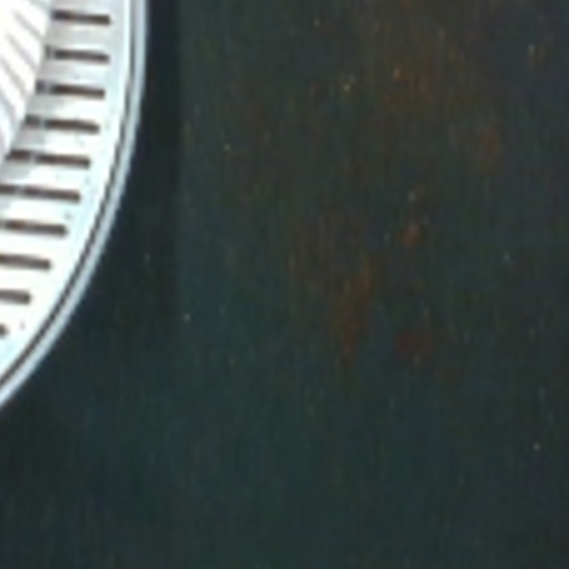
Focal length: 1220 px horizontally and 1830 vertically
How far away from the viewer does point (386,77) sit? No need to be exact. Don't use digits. Thirty-two centimetres.
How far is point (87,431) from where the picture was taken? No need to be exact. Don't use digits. Thirty-one centimetres.
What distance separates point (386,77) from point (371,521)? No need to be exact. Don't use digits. Eight centimetres.
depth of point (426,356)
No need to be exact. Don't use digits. Thirty-two centimetres.
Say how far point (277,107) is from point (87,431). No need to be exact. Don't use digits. Eight centimetres.
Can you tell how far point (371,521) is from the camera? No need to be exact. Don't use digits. Thirty-two centimetres.
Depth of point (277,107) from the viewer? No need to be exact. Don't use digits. Thirty-two centimetres.
